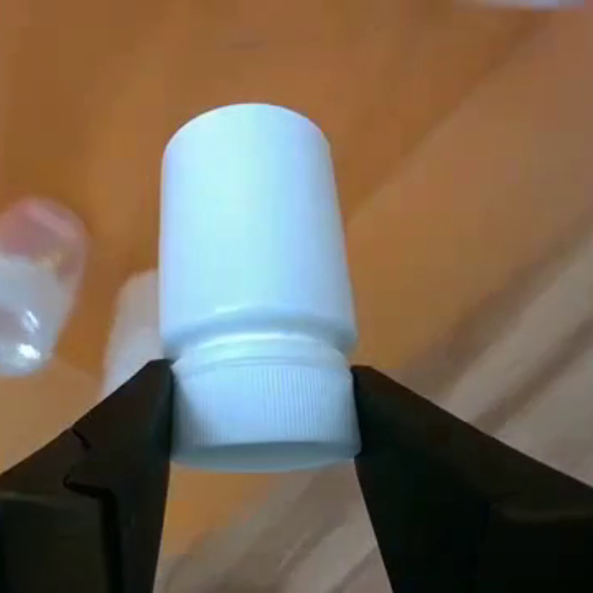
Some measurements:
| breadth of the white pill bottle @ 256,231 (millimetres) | 38 |
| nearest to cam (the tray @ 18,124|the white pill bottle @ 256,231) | white pill bottle |
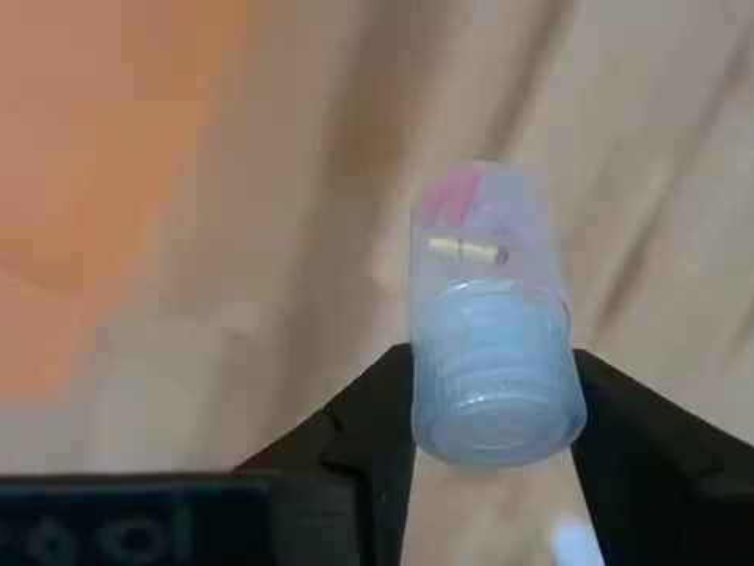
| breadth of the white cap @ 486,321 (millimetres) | 32 |
